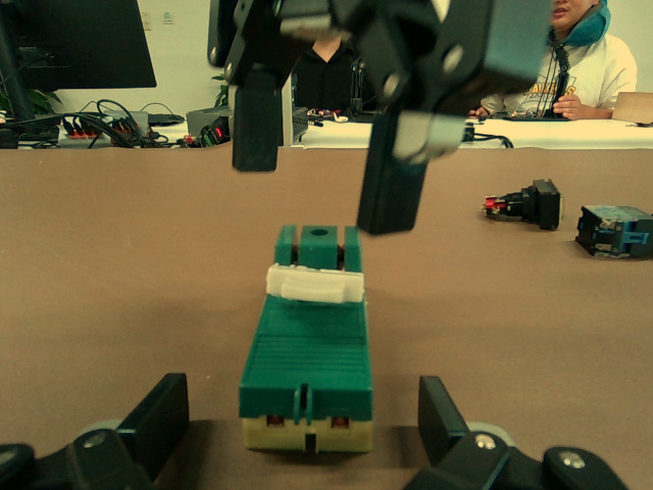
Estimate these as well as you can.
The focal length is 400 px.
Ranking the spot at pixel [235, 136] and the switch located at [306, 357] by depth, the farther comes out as the spot at pixel [235, 136].
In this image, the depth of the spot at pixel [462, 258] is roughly 28.6 cm.
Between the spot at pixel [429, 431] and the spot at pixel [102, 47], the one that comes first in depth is the spot at pixel [429, 431].
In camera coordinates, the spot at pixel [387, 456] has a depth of 13.4 cm.
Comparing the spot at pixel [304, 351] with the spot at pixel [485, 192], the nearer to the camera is the spot at pixel [304, 351].
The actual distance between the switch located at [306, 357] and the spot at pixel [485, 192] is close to 37.9 cm.
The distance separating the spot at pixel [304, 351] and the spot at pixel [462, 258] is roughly 18.2 cm.
